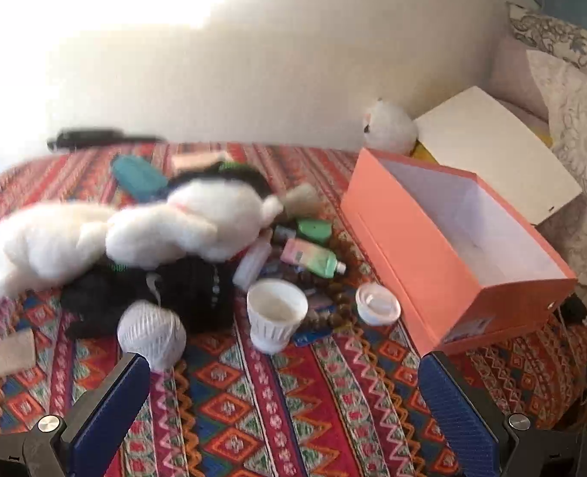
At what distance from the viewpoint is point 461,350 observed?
304 mm

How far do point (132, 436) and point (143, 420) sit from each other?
2.3 cm

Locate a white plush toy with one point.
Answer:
(123, 235)

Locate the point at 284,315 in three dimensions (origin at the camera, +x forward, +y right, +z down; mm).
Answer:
(276, -10, 81)

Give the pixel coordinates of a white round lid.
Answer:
(377,304)

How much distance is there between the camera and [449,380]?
0.071m

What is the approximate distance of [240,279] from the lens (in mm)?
345

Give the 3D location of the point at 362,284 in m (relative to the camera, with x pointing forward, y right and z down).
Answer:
(0.371, 0.098, 0.065)

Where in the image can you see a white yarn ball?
(153, 334)

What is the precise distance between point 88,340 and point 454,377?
1.202 feet

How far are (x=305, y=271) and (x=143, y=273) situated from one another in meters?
0.209

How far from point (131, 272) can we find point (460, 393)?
1.087 feet

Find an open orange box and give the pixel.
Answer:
[450,244]

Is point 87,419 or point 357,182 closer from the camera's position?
point 87,419

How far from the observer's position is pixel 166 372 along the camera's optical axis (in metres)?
0.242

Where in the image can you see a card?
(9, 351)

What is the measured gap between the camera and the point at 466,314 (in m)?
0.233

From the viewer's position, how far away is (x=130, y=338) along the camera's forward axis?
0.700 feet

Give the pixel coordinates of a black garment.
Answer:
(166, 295)

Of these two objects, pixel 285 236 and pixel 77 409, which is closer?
pixel 77 409

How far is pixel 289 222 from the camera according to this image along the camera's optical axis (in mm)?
434

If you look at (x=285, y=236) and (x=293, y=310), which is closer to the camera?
(x=293, y=310)

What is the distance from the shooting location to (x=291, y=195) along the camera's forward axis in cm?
43.0
